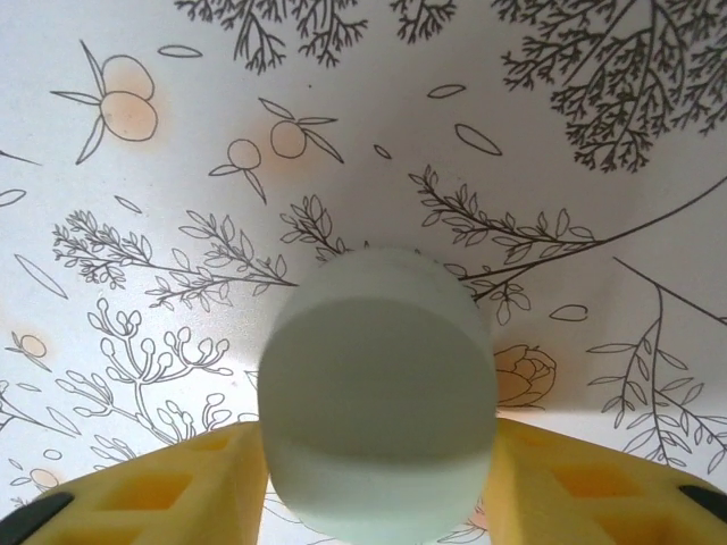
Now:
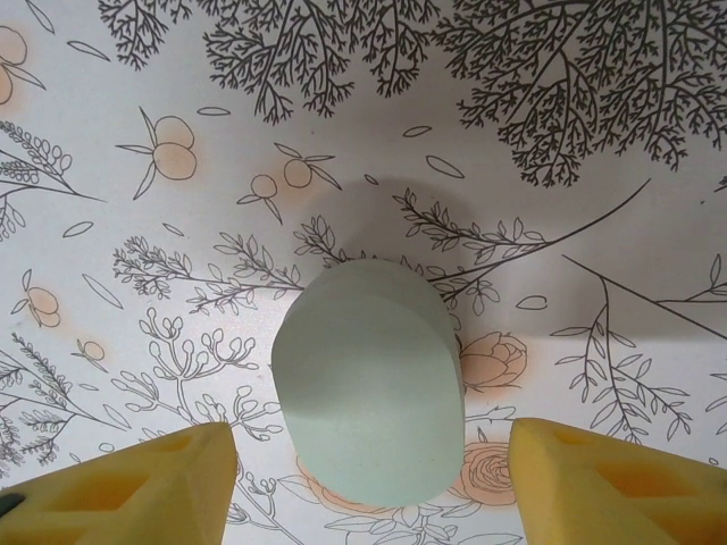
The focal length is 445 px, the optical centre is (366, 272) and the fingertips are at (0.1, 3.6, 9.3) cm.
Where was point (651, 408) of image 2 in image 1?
[694, 437]
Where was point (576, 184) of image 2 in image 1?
[643, 170]
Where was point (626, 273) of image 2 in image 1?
[689, 282]
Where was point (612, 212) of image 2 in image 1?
[684, 208]
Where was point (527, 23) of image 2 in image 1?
out of view
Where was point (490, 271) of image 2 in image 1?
[522, 273]
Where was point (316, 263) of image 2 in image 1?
[307, 254]
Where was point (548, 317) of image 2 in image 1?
[586, 330]
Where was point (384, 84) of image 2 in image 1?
[408, 25]
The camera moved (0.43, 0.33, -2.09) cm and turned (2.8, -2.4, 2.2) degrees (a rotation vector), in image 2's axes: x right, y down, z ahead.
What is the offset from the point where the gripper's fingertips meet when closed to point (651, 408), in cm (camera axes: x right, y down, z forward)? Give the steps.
Same point in image 1: (694, 437)
Lens distortion: small
With the camera's turn undone = (694, 437) rotated by (-2.8, 2.4, -2.2) degrees = (737, 454)
Shift in x = 737 − 651 = 86 px
Pixels from centre = 737 − 366 = 371 px
Depth = (focal length × move right − pixels from centre × move ahead) / shift = (445 × 0.43 − 371 × (-2.09)) / 86 = (191.35 − (-775.39)) / 86 = 966.74 / 86 = 11.2 cm
Right of the camera = (x − centre x) × depth / focal length = (651 − 366) × 11.2 / 445 = 7.2 cm
Down from the camera = (y − centre y) × depth / focal length = (408 − 272) × 11.2 / 445 = 3.4 cm
From the fingertips = (right, down, depth) − fingertips = (7.2, 3.4, 11.2) − (0.1, 3.6, 9.3) = (7.1, -0.2, 1.9) cm
Would closing now pinch that exact spot? no
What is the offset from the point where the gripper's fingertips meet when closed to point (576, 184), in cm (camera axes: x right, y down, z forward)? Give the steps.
Same point in image 1: (643, 170)
Lens distortion: small
With the camera's turn undone = (643, 170) rotated by (-2.8, 2.4, -2.2) degrees = (663, 179)
Shift in x = 663 − 576 = 87 px
Pixels from centre = 663 − 366 = 297 px
Depth = (focal length × move right − pixels from centre × move ahead) / shift = (445 × 0.43 − 297 × (-2.09)) / 87 = (191.35 − (-620.73)) / 87 = 812.08 / 87 = 9.3 cm
Right of the camera = (x − centre x) × depth / focal length = (576 − 366) × 9.3 / 445 = 4.4 cm
Down from the camera = (y − centre y) × depth / focal length = (184 − 272) × 9.3 / 445 = -1.8 cm
From the fingertips = (right, down, depth) − fingertips = (4.4, -1.8, 9.3) − (0.1, 3.6, 9.3) = (4.3, -5.4, 0.0) cm
Would closing now pinch that exact spot? no
